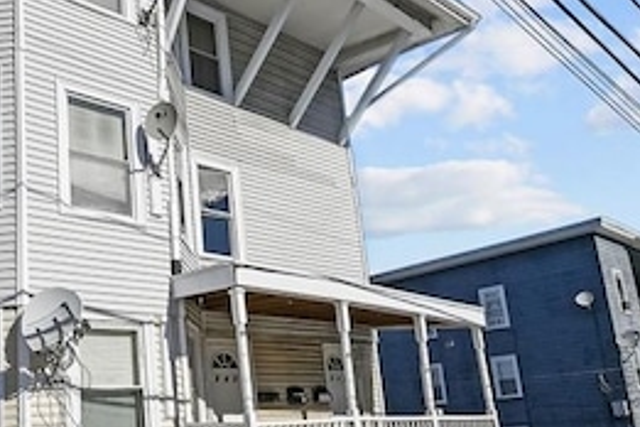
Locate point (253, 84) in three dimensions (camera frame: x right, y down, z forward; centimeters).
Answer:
(-132, -237, 1333)

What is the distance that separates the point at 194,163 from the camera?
11371 millimetres

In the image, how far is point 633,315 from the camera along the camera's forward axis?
86.3 ft

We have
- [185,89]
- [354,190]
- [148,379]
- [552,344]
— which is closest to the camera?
[148,379]

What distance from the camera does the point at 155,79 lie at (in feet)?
34.7

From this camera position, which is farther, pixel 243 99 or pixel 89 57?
pixel 243 99

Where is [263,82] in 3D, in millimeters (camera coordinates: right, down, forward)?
(-1164, -2451, 13572)

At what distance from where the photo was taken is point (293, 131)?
13.5 metres

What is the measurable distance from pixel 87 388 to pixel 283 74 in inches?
311

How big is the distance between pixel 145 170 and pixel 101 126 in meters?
0.88

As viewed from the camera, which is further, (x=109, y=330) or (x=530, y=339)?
(x=530, y=339)

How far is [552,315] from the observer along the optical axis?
84.2 feet

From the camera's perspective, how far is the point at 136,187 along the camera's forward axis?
9600 millimetres

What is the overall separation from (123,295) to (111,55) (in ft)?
11.8

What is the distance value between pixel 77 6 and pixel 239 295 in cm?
482

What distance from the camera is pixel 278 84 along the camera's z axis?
45.6 feet

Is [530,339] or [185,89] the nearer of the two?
[185,89]

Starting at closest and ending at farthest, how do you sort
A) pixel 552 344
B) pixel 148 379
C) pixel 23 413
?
pixel 23 413 < pixel 148 379 < pixel 552 344

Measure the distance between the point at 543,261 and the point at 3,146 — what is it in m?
21.3

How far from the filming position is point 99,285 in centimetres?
870

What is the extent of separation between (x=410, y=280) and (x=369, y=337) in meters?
15.0

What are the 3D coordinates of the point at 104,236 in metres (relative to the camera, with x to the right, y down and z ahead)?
(-2.89, 0.29, 8.98)

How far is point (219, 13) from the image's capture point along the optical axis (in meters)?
13.0
